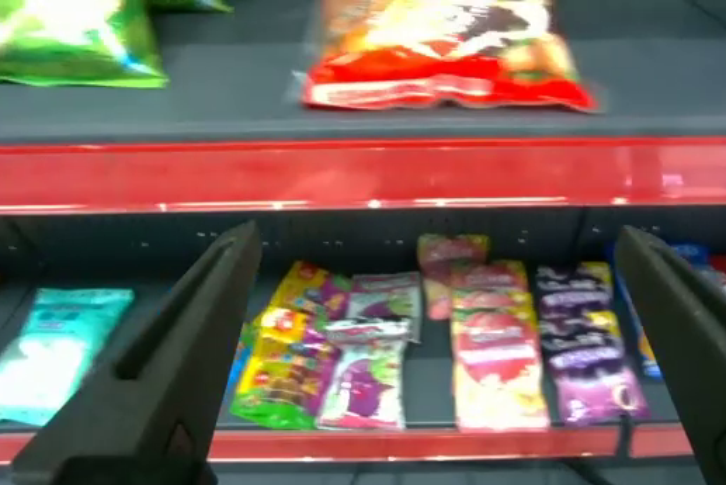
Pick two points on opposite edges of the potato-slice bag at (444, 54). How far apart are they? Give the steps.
Actual span ≈ 15.4 cm
Opposite edges: (321, 53), (572, 56)
Span in pixels = √((572 − 321)² + (56 − 53)²) = 251 px
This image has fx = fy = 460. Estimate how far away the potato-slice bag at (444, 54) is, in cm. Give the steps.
Depth = focal length × actual span ÷ span in pixels = 460 × 15.4 ÷ 251 = 28.2 cm
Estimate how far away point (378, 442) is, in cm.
57.1
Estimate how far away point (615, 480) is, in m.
0.895
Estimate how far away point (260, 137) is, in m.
0.267
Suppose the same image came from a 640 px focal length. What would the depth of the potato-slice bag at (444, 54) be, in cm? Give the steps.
Depth = focal length × actual span ÷ span in pixels = 640 × 15.4 ÷ 251 = 39.3 cm
